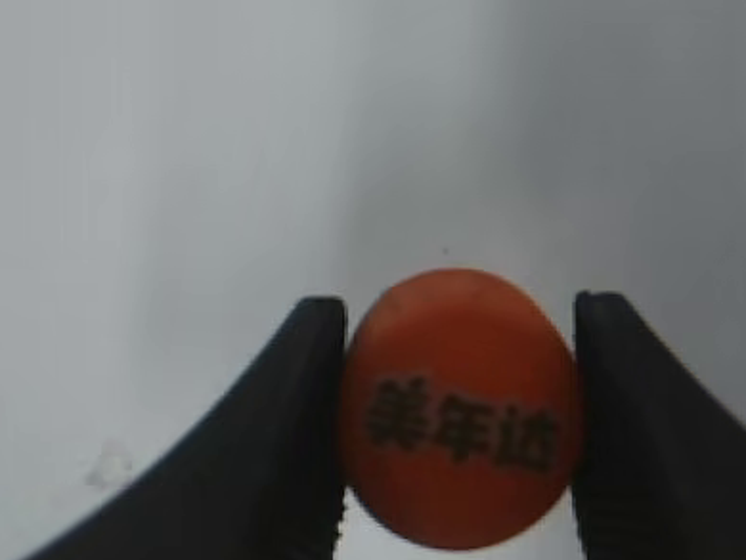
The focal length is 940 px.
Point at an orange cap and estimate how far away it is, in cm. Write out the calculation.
Position in the image: (461, 421)
Edge pixels: (460, 270), (460, 549)
Size in the image = 549 - 270 = 279 px
Real size: about 3.0 cm
Depth = focal length * real size / size in the image = 940 * 3.0 / 279 = 10.1 cm
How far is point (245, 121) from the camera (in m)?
0.153
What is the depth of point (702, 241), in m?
0.146
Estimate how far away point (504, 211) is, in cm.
14.9
